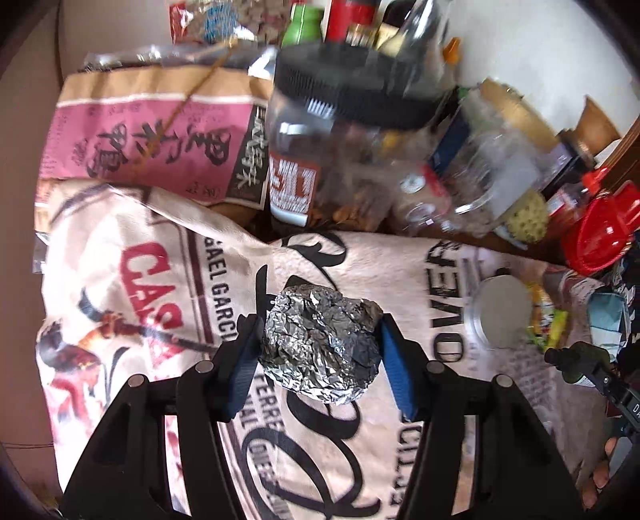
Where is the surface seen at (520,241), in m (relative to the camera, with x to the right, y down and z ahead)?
(0.253, -0.021, 0.234)

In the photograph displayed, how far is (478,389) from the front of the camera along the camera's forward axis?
6.1 cm

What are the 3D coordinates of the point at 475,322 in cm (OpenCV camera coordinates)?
(14.0, 5.8, 18.5)

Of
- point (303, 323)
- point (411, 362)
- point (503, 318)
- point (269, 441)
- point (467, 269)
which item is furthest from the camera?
point (467, 269)

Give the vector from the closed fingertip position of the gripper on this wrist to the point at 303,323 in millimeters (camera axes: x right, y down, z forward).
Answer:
(-7, -7, -30)

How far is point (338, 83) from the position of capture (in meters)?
0.080

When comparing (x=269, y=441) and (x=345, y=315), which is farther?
(x=269, y=441)

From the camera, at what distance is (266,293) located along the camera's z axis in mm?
157

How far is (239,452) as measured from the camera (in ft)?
0.409

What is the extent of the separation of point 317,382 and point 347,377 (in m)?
0.012

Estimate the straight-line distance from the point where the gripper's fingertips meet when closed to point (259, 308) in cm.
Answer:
4.7

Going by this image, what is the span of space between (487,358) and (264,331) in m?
0.204

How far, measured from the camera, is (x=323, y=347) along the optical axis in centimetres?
9.6

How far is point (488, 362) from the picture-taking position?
0.176 meters

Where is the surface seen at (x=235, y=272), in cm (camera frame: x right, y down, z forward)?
(-5.6, 0.9, 15.5)

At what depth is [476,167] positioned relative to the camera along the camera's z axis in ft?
0.537

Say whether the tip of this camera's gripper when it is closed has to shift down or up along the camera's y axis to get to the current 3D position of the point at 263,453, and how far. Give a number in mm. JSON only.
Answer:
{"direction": "down", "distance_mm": 100}

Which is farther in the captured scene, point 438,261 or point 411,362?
point 438,261

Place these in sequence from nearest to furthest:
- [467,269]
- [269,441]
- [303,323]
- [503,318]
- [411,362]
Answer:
[411,362]
[303,323]
[269,441]
[503,318]
[467,269]

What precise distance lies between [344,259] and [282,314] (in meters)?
0.080

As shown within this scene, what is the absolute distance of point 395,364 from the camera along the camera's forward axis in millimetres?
83

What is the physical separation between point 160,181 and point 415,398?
20.2 centimetres

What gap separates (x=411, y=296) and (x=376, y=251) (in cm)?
5.0

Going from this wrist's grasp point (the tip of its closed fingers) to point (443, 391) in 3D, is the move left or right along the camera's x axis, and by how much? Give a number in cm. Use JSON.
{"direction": "right", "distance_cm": 3.8}

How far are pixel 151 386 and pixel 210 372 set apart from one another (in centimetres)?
2.4

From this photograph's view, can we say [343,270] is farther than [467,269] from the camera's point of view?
No

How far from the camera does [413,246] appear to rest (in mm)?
194
